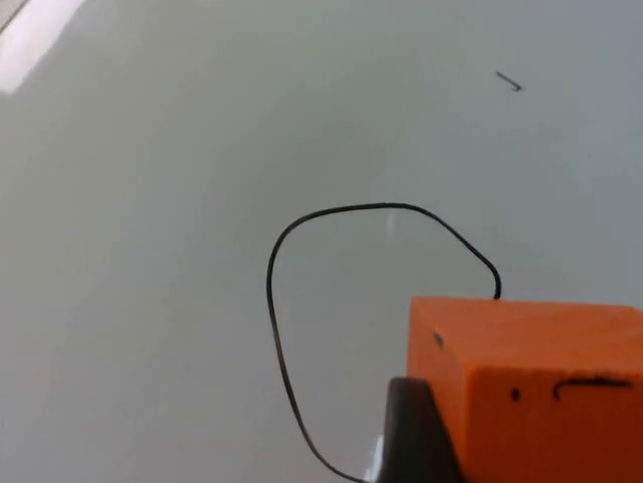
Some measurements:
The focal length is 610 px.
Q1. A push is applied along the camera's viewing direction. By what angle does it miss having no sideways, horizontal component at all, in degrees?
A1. approximately 10°

